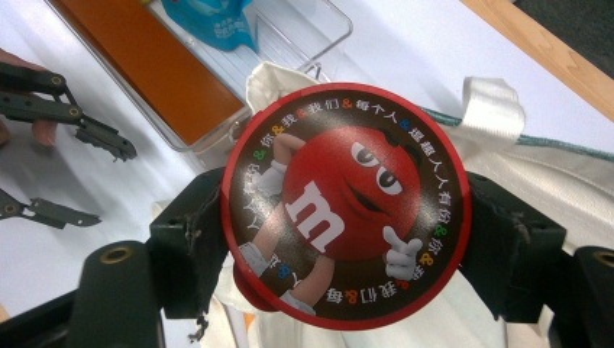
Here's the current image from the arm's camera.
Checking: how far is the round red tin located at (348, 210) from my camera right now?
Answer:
8 cm
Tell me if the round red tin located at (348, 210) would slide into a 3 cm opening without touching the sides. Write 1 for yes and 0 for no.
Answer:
0
